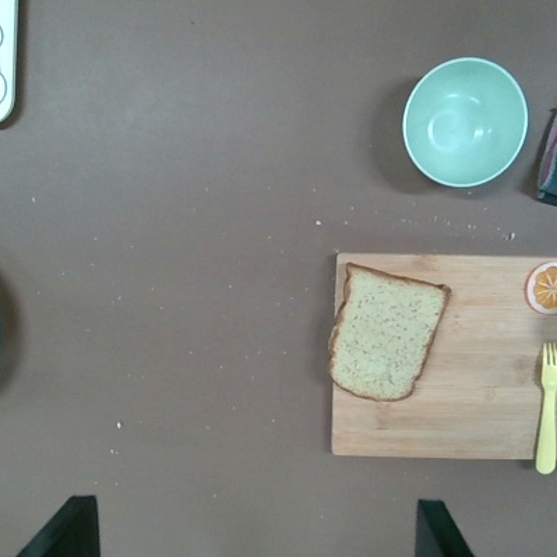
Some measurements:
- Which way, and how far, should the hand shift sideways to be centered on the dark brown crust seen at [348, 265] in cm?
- 6.9 centimeters to the right
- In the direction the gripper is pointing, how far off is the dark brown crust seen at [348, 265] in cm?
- 43.2 centimeters
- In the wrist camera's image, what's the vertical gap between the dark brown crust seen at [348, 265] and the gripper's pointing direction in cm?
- 6.5 centimeters up
